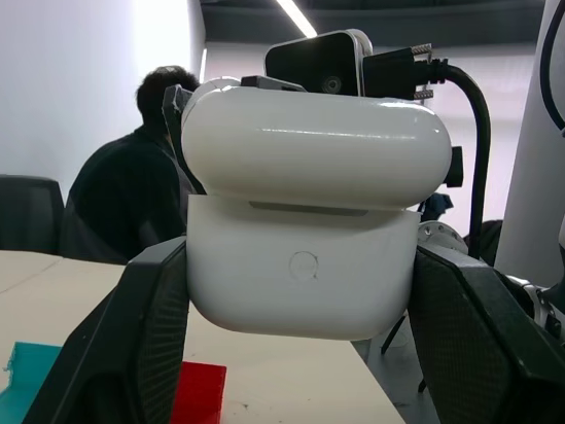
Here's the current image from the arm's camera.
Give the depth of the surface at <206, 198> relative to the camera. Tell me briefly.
It's 86mm away.
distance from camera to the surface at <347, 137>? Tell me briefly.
Looks like 74mm.
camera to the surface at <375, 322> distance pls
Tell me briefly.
The depth is 85mm.
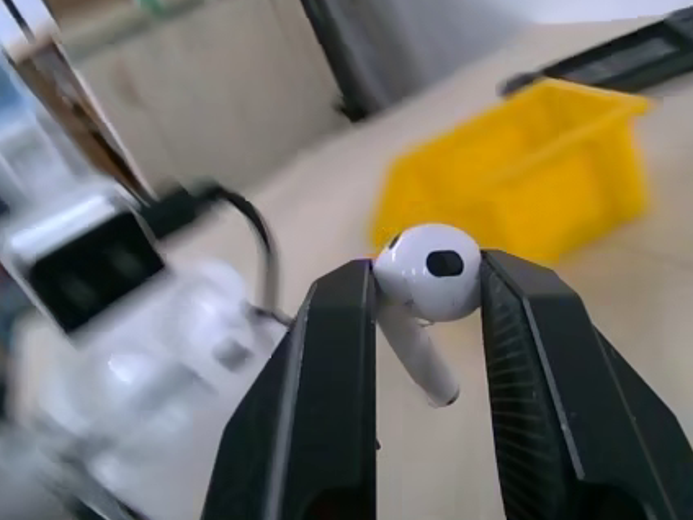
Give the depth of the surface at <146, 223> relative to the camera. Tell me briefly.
It's 249mm away.
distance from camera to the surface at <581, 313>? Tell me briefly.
Looks like 74mm.
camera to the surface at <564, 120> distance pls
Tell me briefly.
The depth is 483mm.
